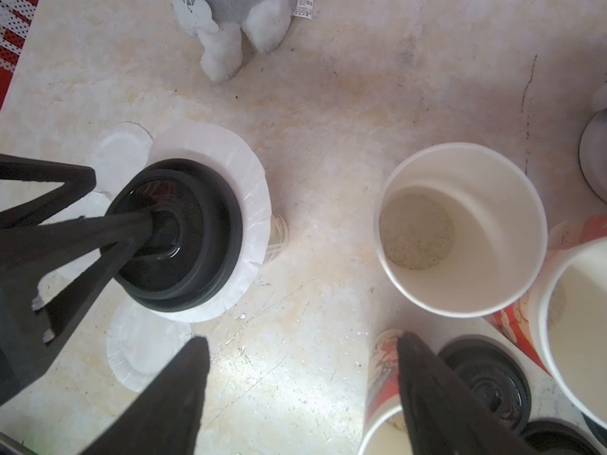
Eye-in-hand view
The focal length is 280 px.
Input: Are my finger tips less than 0.091 m off from the cup seen at (504,227)? (yes/no)
Output: no
Input: How much distance separates the camera from the black lid seen at (178,271)? Answer in meters. Number only.
Output: 0.161
Input: How far sideways must you move the gripper to be aligned with the black lid seen at (178,271)? Answer in meters. Number only. Count right as positive.
Output: -0.071
